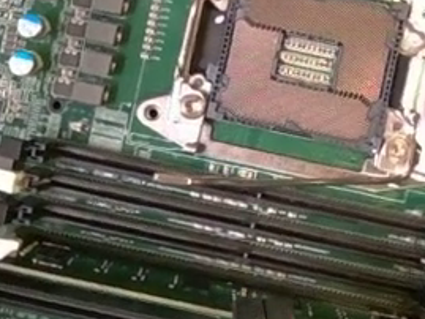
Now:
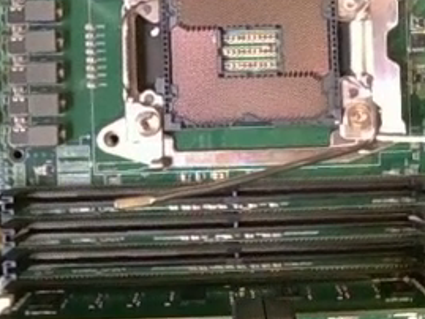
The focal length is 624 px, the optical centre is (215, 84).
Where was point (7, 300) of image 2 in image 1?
[15, 244]
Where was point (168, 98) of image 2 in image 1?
[216, 87]
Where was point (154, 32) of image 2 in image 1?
[218, 19]
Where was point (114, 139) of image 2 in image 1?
[154, 114]
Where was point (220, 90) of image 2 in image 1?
[269, 92]
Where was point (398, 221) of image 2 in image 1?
[409, 262]
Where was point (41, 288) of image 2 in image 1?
[49, 240]
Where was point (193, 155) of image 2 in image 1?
[226, 148]
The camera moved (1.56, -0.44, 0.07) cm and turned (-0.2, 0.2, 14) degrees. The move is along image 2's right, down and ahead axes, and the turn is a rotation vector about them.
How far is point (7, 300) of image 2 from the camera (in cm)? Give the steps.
In image 1: (15, 244)
Lens distortion: small
Corrected for the turn = (15, 244) rotated by (0.2, -0.2, -14) degrees = (57, 286)
Parallax in x = 57 - 7 = 50 px
Pixels from centre = 57 - 215 = -158 px
Depth = (focal length · move right - pixels from centre · move ahead) / parallax = (624 · 1.56 - (-158) · 0.07) / 50 = (973.44 - (-11.06)) / 50 = 984.5 / 50 = 19.7 cm
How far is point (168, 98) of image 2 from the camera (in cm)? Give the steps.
In image 1: (216, 87)
Lens distortion: small
Corrected for the turn = (216, 87) rotated by (0.2, -0.2, -14) degrees = (214, 85)
Parallax in x = 214 - 168 = 46 px
Pixels from centre = 214 - 215 = -1 px
Depth = (focal length · move right - pixels from centre · move ahead) / parallax = (624 · 1.56 - (-1) · 0.07) / 46 = (973.44 - (-0.07)) / 46 = 973.51 / 46 = 21.2 cm
